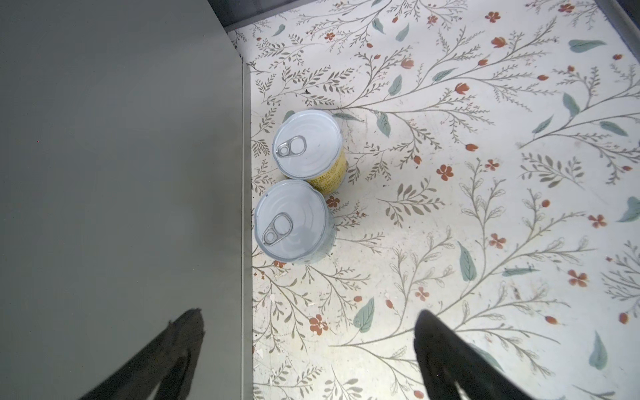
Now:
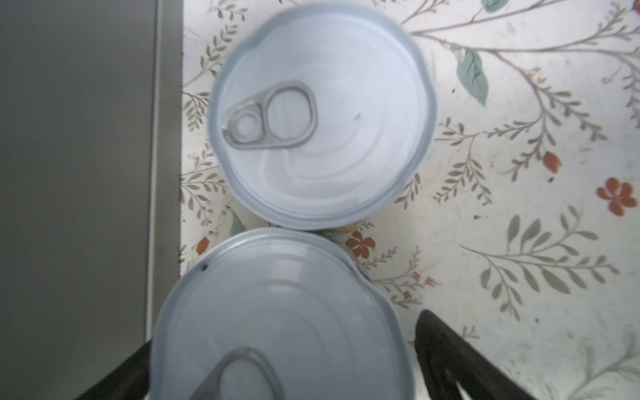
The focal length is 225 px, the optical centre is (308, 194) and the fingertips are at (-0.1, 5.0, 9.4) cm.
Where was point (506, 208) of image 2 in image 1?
[397, 181]
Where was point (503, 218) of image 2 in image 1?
[395, 185]
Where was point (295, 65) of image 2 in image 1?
[300, 130]
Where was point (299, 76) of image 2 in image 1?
[301, 133]
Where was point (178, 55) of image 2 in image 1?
[249, 124]
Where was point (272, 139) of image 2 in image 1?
[292, 154]
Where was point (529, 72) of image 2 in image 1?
[408, 121]
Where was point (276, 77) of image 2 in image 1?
[293, 134]
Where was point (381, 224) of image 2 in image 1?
[342, 192]
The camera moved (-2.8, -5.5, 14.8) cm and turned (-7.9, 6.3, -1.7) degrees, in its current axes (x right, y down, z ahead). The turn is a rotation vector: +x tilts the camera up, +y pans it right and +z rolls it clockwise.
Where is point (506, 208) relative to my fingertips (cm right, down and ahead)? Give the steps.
In image 1: (397, 181)
Lens distortion: small
With the camera's turn undone = (397, 181) rotated by (7.9, -6.3, 1.7) degrees = (371, 153)
Shift in x = 371 - 506 = -135 px
Pixels from centre = 371 - 308 = 63 px
Depth = (focal length · move right - pixels from centre · move ahead) / shift = (225 · (-2.8) - 63 · 14.8) / (-135) = (-630 - 932.4) / (-135) = -1562.4 / (-135) = 11.6 cm
Right of the camera = (x - centre x) · depth / focal length = (506 - 308) · 11.6 / 225 = 10.2 cm
Down from the camera = (y - centre y) · depth / focal length = (208 - 194) · 11.6 / 225 = 0.7 cm
From the fingertips = (right, down, depth) - fingertips = (10.2, 0.7, 11.6) - (-0.1, 5.0, 9.4) = (10.3, -4.3, 2.2) cm
If I closed now, would that point be between the fingertips? no
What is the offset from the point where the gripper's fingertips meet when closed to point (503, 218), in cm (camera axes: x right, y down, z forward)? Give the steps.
In image 1: (395, 185)
Lens distortion: small
With the camera's turn undone = (395, 185) rotated by (7.9, -6.3, 1.7) degrees = (369, 157)
Shift in x = 369 - 503 = -134 px
Pixels from centre = 369 - 308 = 61 px
Depth = (focal length · move right - pixels from centre · move ahead) / shift = (225 · (-2.8) - 61 · 14.8) / (-134) = (-630 - 902.8) / (-134) = -1532.8 / (-134) = 11.4 cm
Right of the camera = (x - centre x) · depth / focal length = (503 - 308) · 11.4 / 225 = 9.9 cm
Down from the camera = (y - centre y) · depth / focal length = (218 - 194) · 11.4 / 225 = 1.2 cm
From the fingertips = (right, down, depth) - fingertips = (9.9, 1.2, 11.4) - (-0.1, 5.0, 9.4) = (10.0, -3.8, 2.0) cm
If I closed now, would that point be between the fingertips? no
